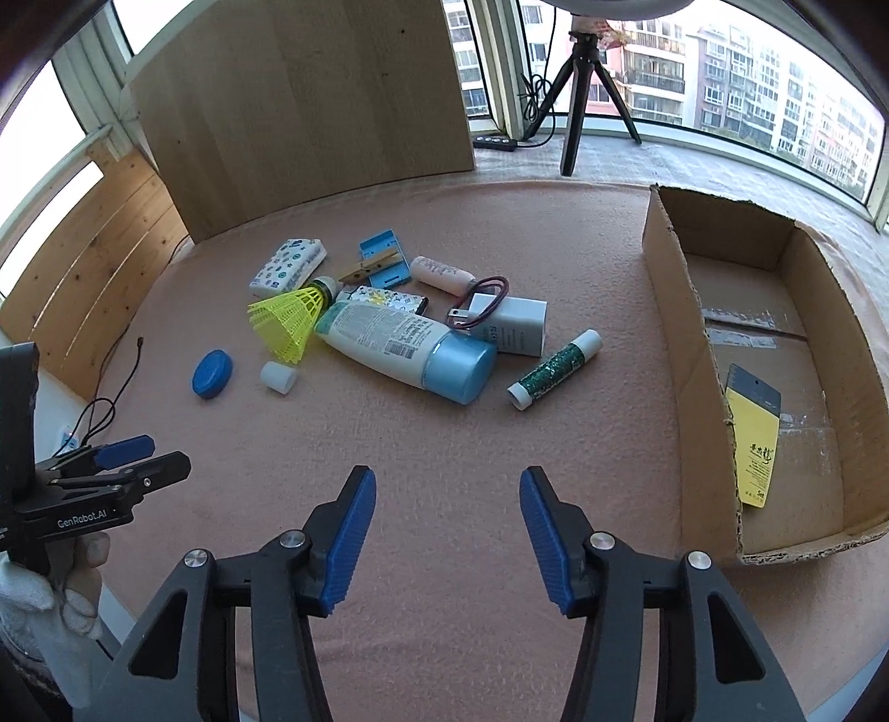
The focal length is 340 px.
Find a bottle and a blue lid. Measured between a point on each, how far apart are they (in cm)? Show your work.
Bottle: pixel (415, 349), depth ≈ 20.6 cm
Blue lid: pixel (461, 362), depth ≈ 19.4 cm
Offset in the image plane ≈ 2.9 cm
Depth offset = 20.6 − 19.4 = 1.2 cm
Straight-line distance = √(offset in the image plane² + depth offset²) = √(2.9² + 1.2²) = 3.1 cm
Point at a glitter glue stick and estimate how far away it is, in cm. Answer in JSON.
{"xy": [584, 347], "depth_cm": 19.8}
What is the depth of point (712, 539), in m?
0.106
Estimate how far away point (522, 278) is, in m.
0.255
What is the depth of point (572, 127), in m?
0.289
